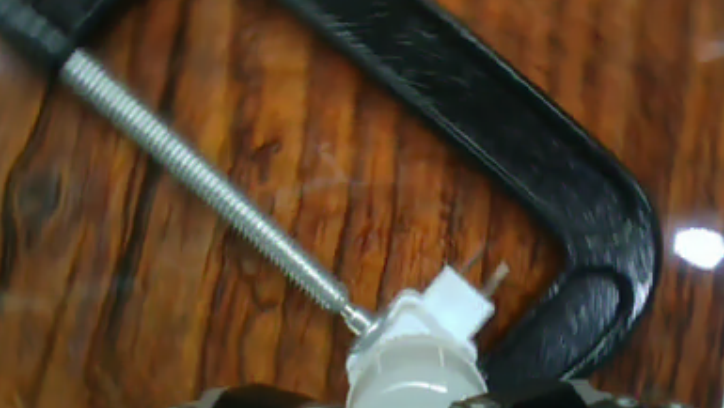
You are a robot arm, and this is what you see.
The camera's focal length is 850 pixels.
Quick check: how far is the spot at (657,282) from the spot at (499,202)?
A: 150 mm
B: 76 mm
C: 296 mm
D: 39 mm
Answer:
B
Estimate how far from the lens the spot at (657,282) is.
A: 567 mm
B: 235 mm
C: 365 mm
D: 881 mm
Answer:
C
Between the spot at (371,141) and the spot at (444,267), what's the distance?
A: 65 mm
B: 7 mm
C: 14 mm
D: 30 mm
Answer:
A
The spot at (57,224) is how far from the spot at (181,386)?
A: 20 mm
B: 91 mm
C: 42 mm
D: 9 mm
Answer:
B
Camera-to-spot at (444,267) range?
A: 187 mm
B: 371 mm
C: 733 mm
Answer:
B
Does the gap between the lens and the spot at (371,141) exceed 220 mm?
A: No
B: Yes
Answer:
B
